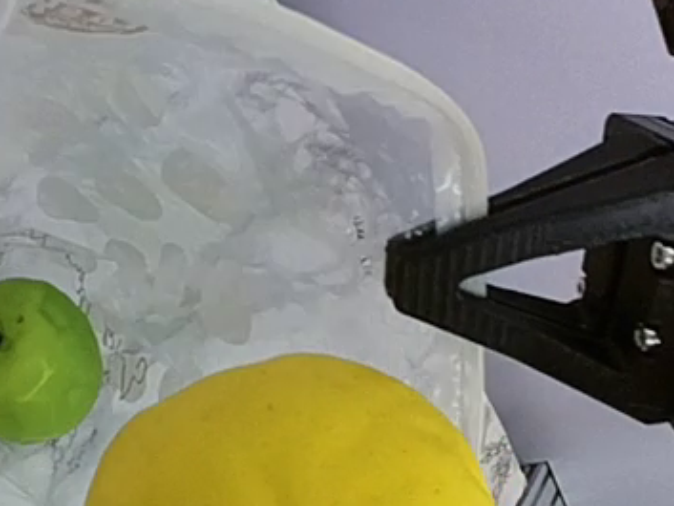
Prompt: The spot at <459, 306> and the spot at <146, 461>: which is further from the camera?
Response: The spot at <459, 306>

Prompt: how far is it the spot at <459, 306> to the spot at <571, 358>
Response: 1.2 inches

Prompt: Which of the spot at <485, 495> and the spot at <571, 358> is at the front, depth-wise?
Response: The spot at <485, 495>

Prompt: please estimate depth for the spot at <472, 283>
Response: 6.0 inches

